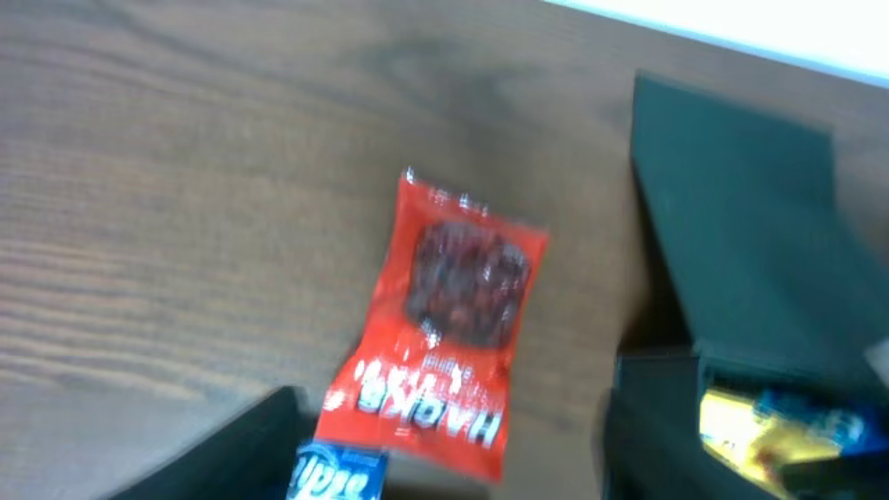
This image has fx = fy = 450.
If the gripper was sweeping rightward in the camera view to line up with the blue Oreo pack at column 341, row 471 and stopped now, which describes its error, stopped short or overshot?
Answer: overshot
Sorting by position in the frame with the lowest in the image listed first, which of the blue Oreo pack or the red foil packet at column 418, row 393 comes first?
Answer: the blue Oreo pack
